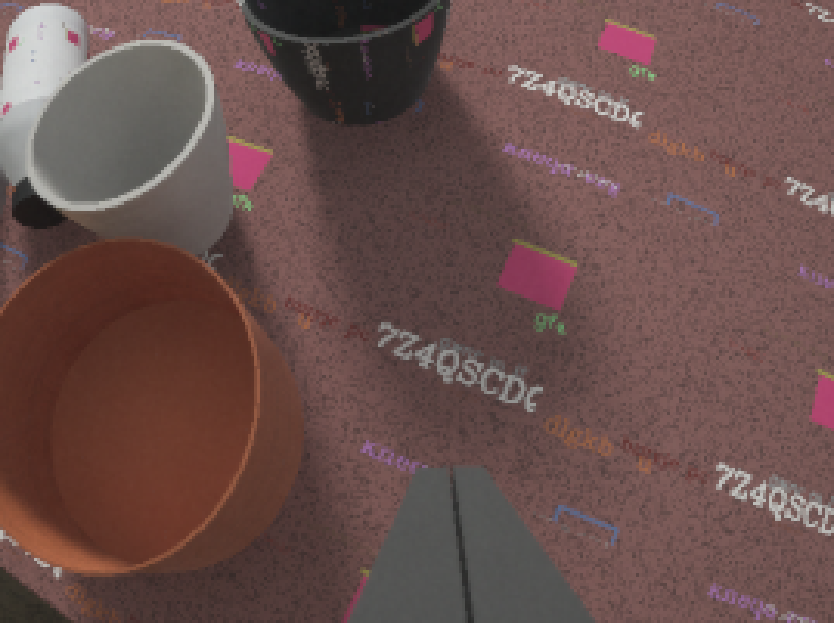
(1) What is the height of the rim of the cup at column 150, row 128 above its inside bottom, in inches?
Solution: 3.0 inches.
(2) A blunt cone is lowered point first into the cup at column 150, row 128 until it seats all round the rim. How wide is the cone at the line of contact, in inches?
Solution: 3.1 inches.
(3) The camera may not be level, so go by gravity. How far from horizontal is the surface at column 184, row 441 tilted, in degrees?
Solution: 0°.
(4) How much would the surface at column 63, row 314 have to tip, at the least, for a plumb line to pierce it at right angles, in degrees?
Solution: 90°.
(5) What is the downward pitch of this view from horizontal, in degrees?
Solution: 69°.
